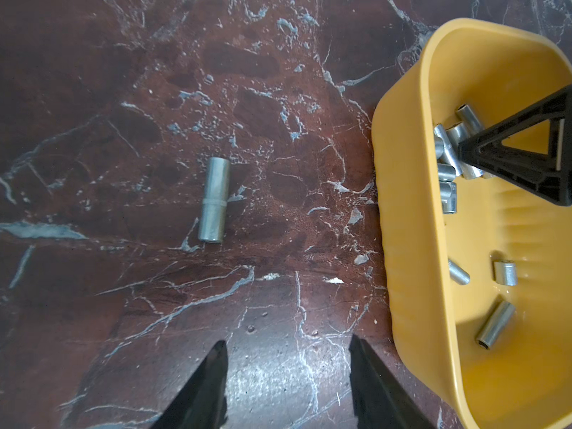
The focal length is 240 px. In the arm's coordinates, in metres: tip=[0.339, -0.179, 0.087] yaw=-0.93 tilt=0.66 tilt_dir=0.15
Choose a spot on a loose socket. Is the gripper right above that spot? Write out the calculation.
Loose socket: at (215, 199)
Spot straight below the gripper: (254, 304)
Gap right in the picture ≈ -0.027 m
Gap up in the picture ≈ 0.064 m
Picture right, in the arm's axes = (cos(yaw), sin(yaw)) = (cos(-0.93), sin(-0.93)) = (0.598, -0.802)
Picture up, in the arm's axes = (-sin(yaw), cos(yaw)) = (0.802, 0.598)
Move = gap right * picture right + gap up * picture up = -0.027 * (0.598, -0.802) + 0.064 * (0.802, 0.598) = (0.035, 0.060) m
Goal = tip + move = (0.339, -0.179) + (0.035, 0.060) = (0.374, -0.119) m
Distance to move = sqrt(0.035^2 + 0.060^2) = 0.069 m
Lined up (within 0.02 m)? 0.069 >= 0.02, so no
